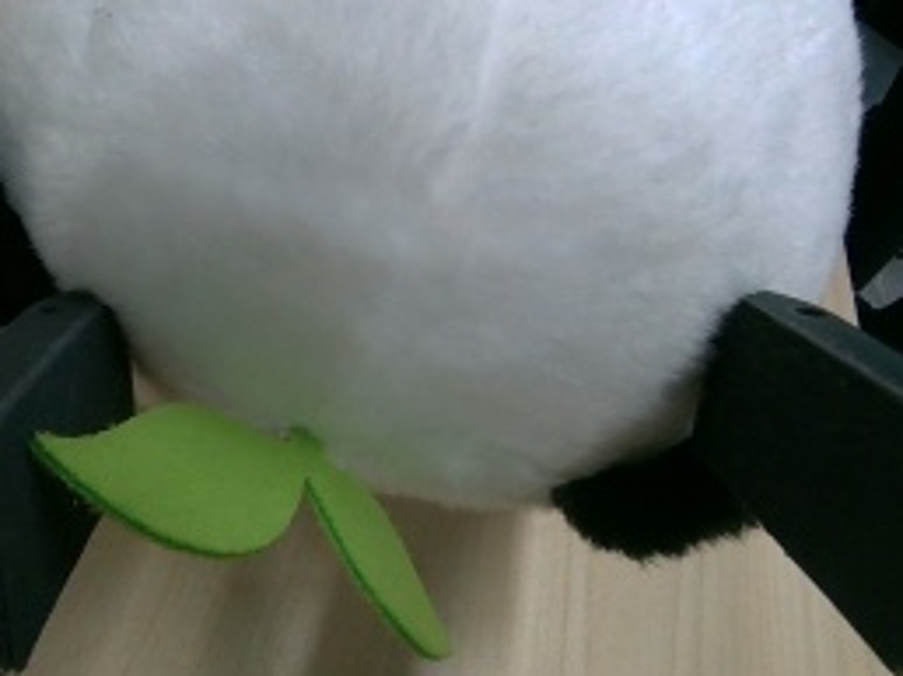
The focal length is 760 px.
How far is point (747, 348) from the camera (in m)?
0.080
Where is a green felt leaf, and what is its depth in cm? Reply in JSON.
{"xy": [183, 474], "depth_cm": 6.9}
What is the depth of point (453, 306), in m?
0.073
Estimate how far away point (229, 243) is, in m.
0.075
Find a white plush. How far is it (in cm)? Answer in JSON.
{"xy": [425, 103], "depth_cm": 6.8}
